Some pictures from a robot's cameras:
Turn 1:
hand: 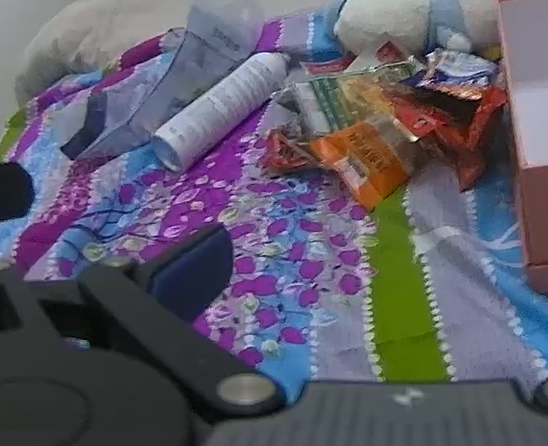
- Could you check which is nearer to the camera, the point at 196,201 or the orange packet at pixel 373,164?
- The orange packet at pixel 373,164, I think.
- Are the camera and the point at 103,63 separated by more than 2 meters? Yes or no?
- no
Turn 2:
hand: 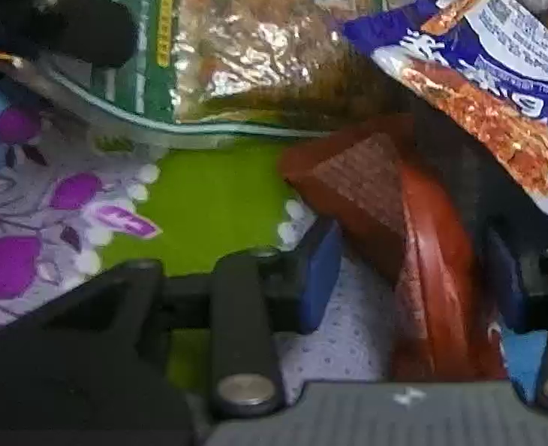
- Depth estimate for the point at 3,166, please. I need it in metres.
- Around 0.171 meters.
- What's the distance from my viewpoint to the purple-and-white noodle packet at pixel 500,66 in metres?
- Maybe 0.205 meters.
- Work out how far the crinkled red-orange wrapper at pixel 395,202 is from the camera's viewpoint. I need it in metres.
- Depth: 0.157 meters.
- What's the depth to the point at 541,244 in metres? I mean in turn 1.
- 0.341 meters or so.
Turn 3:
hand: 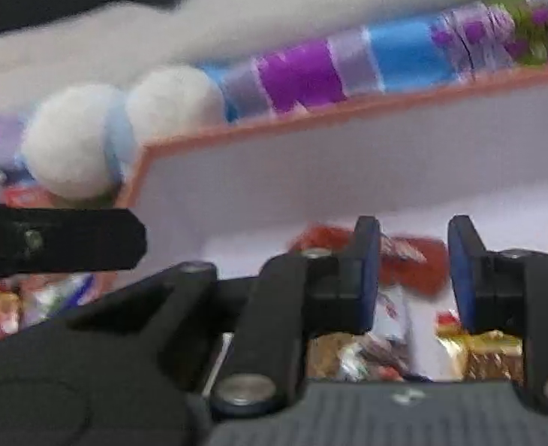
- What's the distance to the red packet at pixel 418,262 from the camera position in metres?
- 0.377 meters or so.
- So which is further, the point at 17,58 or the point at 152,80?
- The point at 17,58, I'd say.
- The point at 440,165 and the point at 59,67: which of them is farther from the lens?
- That's the point at 59,67.
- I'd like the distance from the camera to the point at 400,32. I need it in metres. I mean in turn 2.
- Somewhere near 0.193 meters.
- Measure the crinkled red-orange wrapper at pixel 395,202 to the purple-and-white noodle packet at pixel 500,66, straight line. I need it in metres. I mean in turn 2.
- About 0.093 meters.
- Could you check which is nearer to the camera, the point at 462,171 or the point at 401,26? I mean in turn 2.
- The point at 462,171 is closer.
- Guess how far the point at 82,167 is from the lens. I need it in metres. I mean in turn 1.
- Maybe 0.725 meters.
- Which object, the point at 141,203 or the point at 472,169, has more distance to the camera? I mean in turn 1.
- The point at 141,203 is more distant.
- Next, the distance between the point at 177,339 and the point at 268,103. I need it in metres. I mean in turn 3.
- Around 0.508 meters, point to point.
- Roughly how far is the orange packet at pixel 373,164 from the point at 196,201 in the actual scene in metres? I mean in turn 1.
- Approximately 0.199 meters.
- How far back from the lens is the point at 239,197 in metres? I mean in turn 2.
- Somewhere near 0.179 meters.
